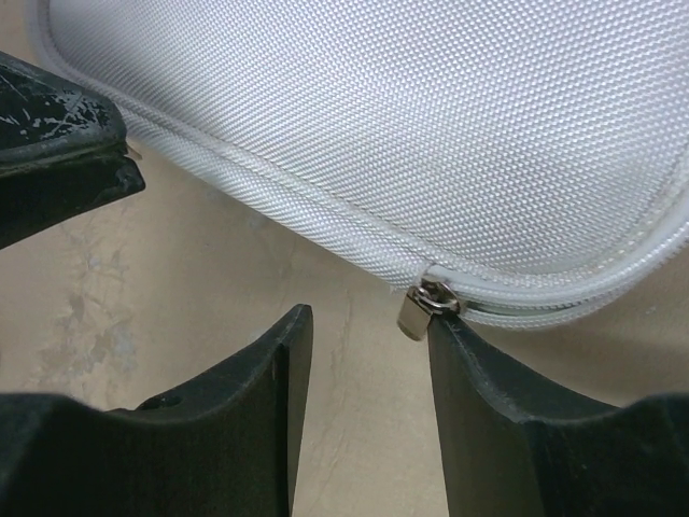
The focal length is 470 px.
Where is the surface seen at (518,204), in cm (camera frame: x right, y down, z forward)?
(4.7, -1.5, 12.2)

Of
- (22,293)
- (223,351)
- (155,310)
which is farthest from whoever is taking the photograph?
(22,293)

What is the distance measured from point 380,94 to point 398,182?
0.026 meters

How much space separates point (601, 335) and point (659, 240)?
0.085 metres

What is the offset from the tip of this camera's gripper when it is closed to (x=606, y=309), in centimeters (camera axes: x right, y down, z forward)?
(9.8, 0.3, 3.3)

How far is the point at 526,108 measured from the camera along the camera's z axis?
4.70 inches

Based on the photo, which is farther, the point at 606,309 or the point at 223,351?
the point at 223,351

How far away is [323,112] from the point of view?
5.59 inches

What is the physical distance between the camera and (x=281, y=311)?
255 mm

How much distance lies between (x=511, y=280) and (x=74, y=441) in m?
0.115

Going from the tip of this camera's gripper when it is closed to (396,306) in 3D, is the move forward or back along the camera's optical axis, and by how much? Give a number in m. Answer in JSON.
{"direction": "forward", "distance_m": 0.076}

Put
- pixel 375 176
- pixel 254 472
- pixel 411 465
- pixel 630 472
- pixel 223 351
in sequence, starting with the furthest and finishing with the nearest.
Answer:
pixel 223 351, pixel 411 465, pixel 375 176, pixel 254 472, pixel 630 472

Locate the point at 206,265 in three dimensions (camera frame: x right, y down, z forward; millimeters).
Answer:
(-80, 4, 280)

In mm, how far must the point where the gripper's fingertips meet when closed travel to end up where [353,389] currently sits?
98

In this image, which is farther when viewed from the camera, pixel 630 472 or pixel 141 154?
pixel 141 154

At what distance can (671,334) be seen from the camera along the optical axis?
0.172 metres

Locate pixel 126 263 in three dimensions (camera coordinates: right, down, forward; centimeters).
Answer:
(-14.0, 0.3, 31.1)

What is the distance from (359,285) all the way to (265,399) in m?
0.152

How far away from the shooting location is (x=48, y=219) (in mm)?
172

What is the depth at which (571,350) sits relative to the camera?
18.8 centimetres

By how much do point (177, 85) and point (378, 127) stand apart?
7.6 centimetres

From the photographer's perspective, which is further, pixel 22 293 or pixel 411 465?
pixel 22 293

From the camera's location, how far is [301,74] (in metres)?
0.144

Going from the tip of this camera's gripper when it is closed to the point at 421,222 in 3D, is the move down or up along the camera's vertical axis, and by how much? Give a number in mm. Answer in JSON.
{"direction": "up", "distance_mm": 28}

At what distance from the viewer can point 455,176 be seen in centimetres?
12.8

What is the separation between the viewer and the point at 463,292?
0.437 feet

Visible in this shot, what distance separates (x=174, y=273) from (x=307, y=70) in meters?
0.186
